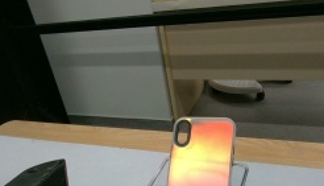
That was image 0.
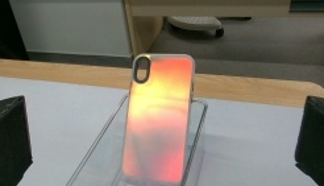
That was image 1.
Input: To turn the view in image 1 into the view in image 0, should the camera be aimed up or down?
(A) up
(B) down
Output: (A)
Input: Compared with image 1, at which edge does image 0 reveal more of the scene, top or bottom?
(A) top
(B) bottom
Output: (A)
